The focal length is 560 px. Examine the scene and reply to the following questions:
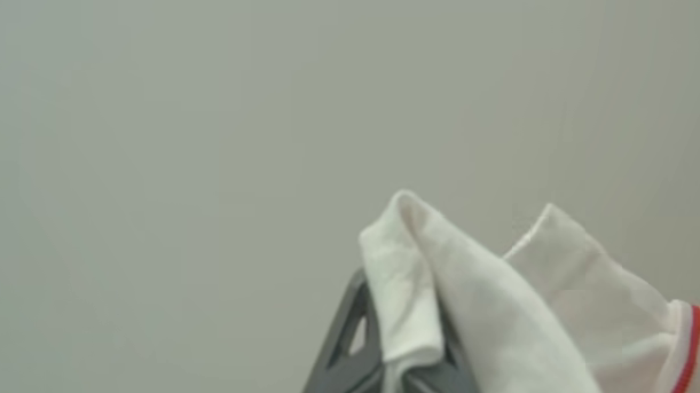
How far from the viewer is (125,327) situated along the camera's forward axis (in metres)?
0.43

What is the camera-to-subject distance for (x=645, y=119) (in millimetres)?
507

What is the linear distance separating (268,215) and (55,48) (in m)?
0.22

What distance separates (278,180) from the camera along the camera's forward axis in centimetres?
46.4

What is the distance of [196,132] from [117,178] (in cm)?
7.1

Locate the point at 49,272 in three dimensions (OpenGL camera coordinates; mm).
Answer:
(-230, -58, -427)

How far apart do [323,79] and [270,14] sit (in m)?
0.07

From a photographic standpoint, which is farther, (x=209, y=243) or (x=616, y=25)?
(x=616, y=25)

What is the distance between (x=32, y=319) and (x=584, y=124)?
1.591ft

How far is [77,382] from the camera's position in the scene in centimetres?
42.0

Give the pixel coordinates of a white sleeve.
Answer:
[423, 296]

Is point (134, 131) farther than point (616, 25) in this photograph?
No

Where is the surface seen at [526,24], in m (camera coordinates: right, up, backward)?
(0.159, 0.155, -0.511)

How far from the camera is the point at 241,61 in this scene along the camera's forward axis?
470 mm

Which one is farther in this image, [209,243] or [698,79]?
[698,79]

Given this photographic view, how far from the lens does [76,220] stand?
433 mm

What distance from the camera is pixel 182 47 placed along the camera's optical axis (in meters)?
0.46

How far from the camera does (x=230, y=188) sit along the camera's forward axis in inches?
17.74
